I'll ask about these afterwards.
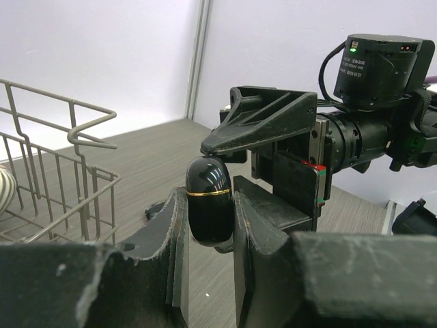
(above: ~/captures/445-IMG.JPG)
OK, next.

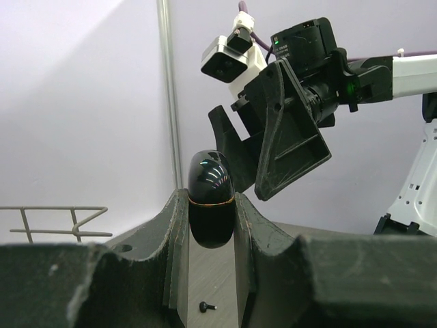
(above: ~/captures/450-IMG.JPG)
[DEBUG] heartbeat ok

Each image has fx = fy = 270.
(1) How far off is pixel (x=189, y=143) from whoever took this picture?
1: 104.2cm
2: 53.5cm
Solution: 1
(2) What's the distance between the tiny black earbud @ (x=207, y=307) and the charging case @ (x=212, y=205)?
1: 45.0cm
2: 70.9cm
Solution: 1
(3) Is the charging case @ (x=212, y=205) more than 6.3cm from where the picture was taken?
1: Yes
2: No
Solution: 1
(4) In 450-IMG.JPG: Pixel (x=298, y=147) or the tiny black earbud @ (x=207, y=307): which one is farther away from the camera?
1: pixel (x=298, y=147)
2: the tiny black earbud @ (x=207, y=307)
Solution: 2
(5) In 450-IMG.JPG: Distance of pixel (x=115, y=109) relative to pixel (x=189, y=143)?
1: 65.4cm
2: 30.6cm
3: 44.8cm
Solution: 2
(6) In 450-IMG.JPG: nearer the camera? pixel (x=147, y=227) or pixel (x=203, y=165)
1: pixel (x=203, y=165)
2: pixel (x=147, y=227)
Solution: 2
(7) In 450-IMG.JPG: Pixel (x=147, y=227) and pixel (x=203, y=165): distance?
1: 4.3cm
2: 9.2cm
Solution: 1
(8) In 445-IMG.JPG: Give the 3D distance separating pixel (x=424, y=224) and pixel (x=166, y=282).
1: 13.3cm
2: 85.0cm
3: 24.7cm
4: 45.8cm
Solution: 4
